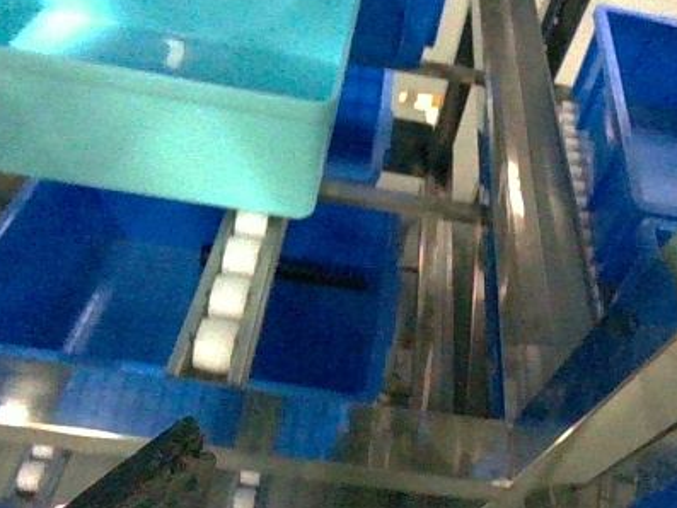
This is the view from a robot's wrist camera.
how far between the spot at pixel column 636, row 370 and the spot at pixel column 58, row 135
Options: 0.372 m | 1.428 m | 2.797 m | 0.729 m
0.372 m

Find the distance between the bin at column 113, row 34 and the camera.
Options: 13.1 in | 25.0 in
25.0 in

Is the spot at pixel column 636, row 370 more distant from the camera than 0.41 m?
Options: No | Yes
No

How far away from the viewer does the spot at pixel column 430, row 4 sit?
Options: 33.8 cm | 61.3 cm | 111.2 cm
61.3 cm

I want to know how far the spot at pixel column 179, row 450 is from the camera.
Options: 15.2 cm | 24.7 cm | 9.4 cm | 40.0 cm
9.4 cm

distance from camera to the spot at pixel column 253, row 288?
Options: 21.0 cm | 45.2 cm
45.2 cm

